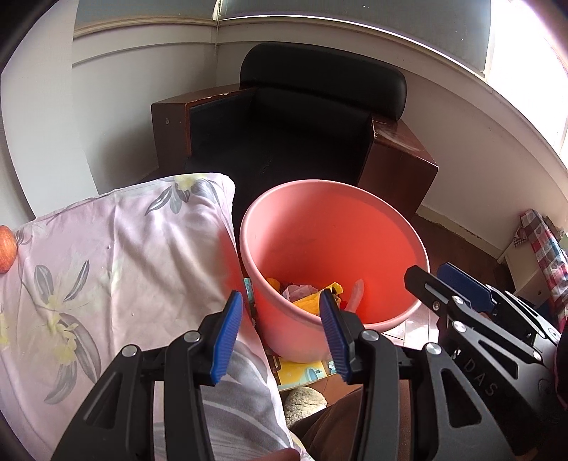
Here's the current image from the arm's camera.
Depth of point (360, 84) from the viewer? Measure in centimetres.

73.7

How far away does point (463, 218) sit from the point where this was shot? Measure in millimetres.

1078

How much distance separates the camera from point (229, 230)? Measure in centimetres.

30.4

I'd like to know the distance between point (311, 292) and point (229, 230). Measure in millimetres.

166

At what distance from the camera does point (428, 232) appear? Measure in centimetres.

112.7

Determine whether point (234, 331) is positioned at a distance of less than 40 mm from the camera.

No.

